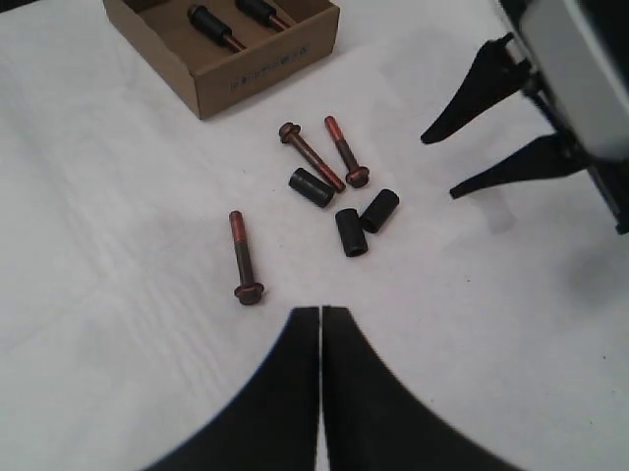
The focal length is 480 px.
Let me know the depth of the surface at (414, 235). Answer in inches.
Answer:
14.7 in
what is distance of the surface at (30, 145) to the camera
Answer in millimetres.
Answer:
370 mm
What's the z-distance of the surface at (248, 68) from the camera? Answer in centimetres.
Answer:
38.7 cm
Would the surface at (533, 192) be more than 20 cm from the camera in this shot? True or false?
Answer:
True
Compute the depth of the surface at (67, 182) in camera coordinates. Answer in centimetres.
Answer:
35.9 cm
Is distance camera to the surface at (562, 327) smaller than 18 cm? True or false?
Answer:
False
